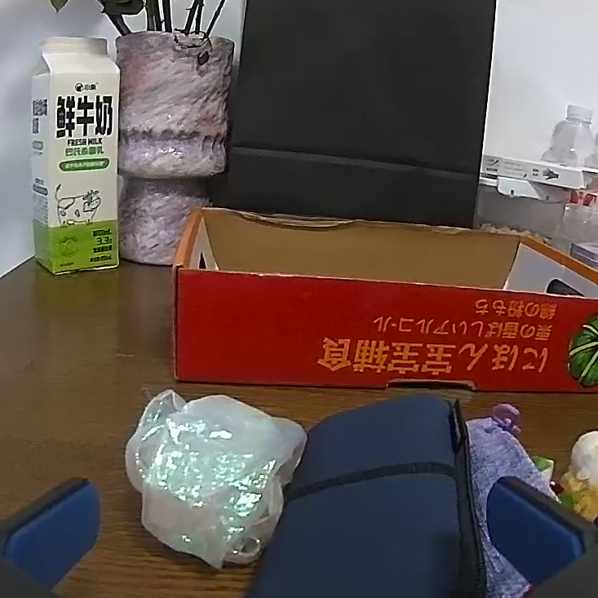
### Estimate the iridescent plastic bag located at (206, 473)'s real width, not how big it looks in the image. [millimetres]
62 millimeters.

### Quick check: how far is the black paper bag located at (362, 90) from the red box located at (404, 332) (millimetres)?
321 millimeters.

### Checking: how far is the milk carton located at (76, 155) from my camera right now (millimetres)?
546 millimeters.

